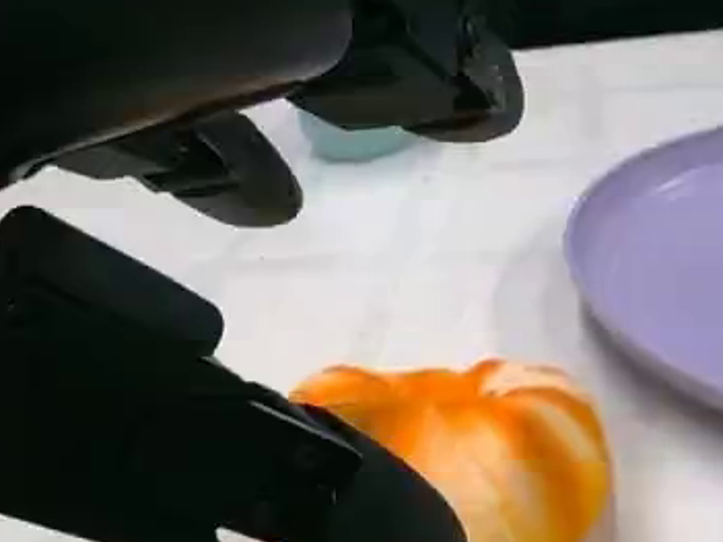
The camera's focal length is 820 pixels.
### Say which is nearer to the lens: the spot at pixel (493, 145) or the spot at pixel (672, 400).
The spot at pixel (672, 400), it seems.

### Say which is nearer to the lens: the spot at pixel (91, 186) or the spot at pixel (629, 411).
The spot at pixel (629, 411), it seems.

### Say which is nearer to the lens: the spot at pixel (707, 174) or the spot at pixel (668, 118).
The spot at pixel (707, 174), it seems.

### Please give distance of the spot at pixel (145, 244) from the spot at pixel (707, 174). A rough figure will do.
0.29 m

### What distance separates the spot at pixel (145, 244) from the camera? A rough figure will do.
The camera is 0.45 m from the spot at pixel (145, 244).

